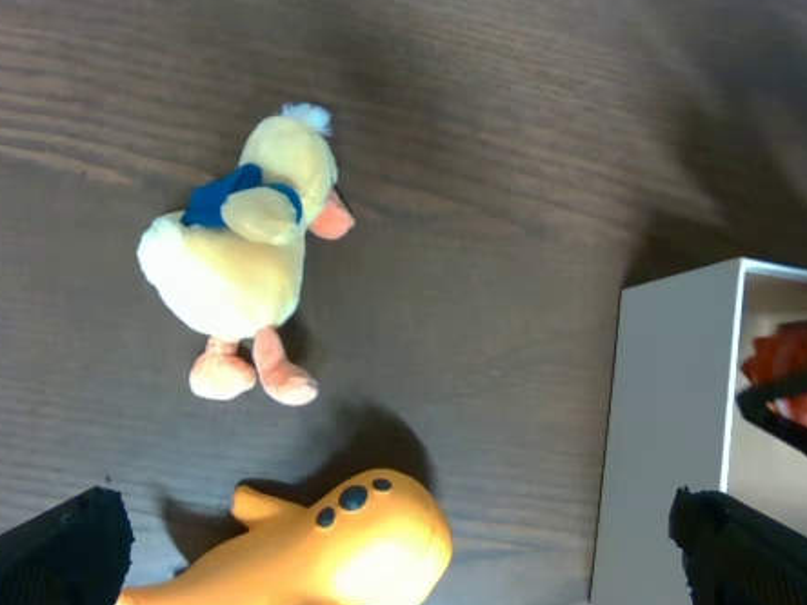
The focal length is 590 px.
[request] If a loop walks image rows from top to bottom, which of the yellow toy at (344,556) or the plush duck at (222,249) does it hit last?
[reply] The yellow toy
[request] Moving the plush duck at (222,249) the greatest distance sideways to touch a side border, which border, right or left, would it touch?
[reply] Right
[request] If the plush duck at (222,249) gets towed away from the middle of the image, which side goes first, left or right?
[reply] Left
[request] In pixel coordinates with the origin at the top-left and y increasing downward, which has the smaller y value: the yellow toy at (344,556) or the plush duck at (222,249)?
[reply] The plush duck
